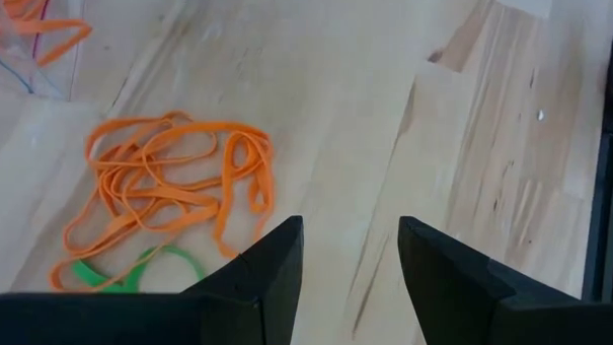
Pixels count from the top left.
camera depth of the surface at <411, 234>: 8.9 cm
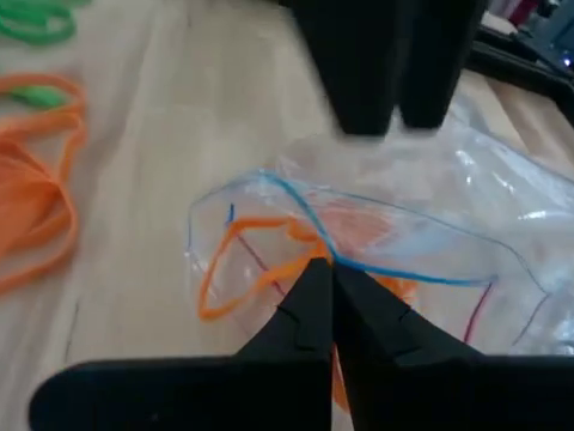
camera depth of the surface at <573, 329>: 21.0 cm
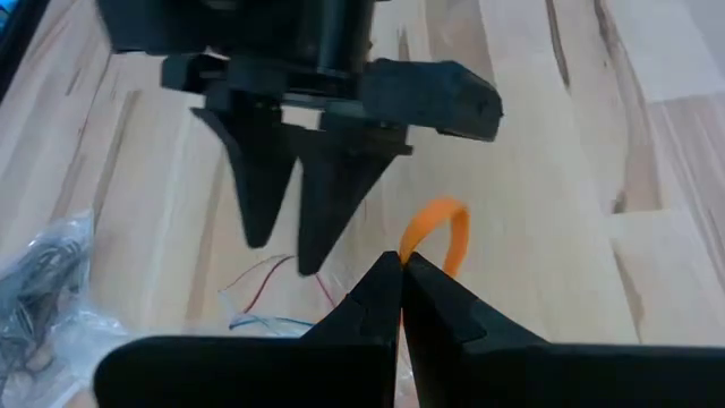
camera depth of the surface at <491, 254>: 22.1 cm
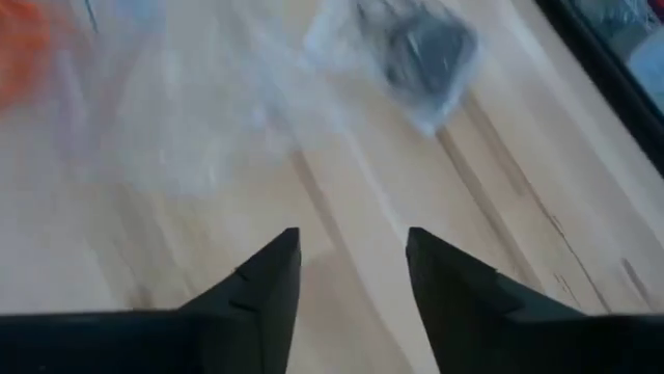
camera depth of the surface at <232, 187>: 22.5 cm
